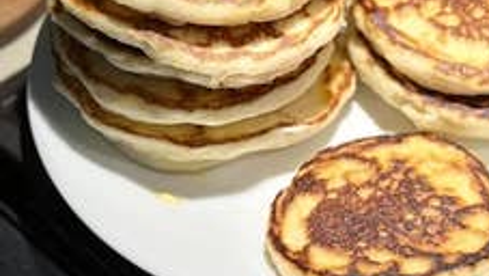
- estimated depth of the white plate: 79.8 cm.
- spatial distance the pancake at (201,42) to the white plate at (242,188): 7.1 cm.
- the stack of pancakes at (201,7) distance from lens: 75.2 cm.
- range the stack of pancakes at (201,7) to the surface at (291,261): 10.1 cm.
- the surface at (291,143) ↔ the surface at (117,130) distance: 7.0 cm.
- the pancake at (201,42) depth (from camera): 76.1 cm.
